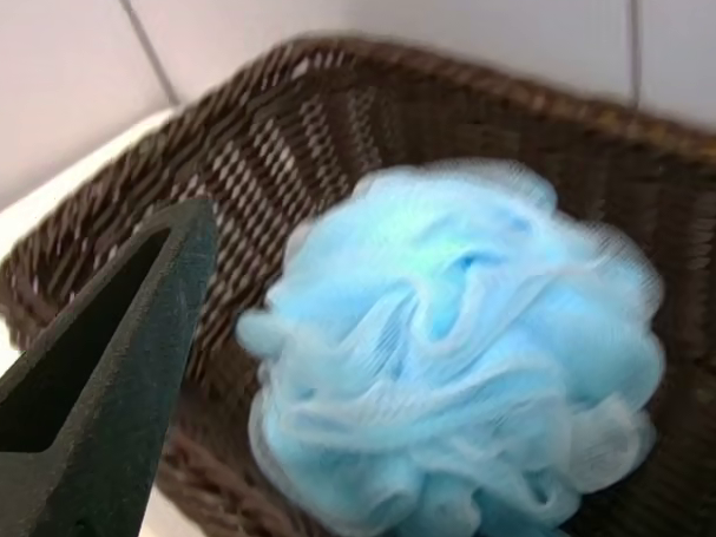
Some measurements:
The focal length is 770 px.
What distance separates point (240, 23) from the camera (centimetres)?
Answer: 45.6 centimetres.
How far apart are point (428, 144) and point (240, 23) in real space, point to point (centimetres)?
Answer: 16.5 centimetres.
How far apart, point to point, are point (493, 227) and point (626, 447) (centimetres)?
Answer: 7.6 centimetres.
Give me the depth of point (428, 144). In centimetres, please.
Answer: 35.9 centimetres.
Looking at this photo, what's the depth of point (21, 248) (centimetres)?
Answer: 31.7 centimetres.
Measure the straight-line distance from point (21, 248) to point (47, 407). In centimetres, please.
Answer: 25.2 centimetres.
